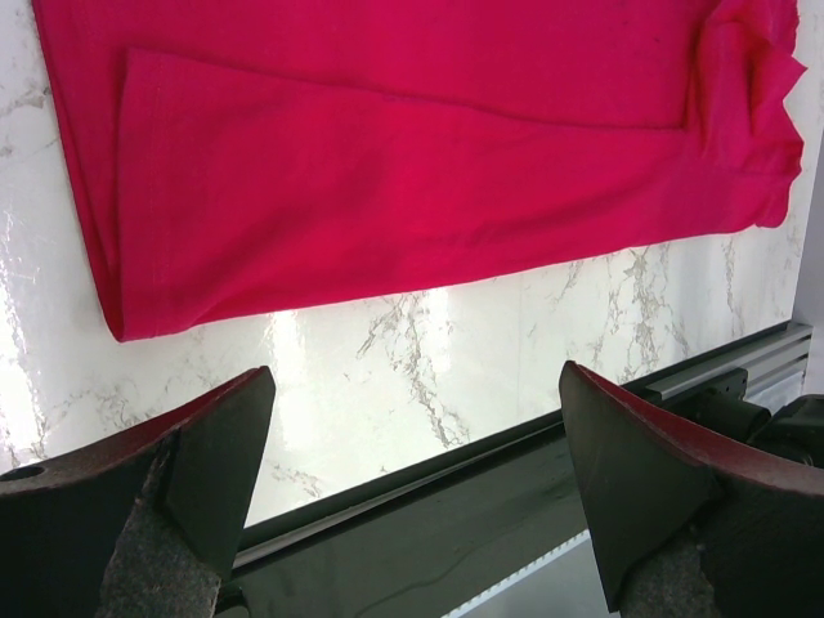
Would the gripper still be short of the red cloth at pixel (273, 155) after advancing 20 centimeters in the direction it points?
[A] No
[B] Yes
Answer: [A] No
Check whether the red cloth at pixel (273, 155) lies right of the TCP.
[A] Yes
[B] No
Answer: [B] No
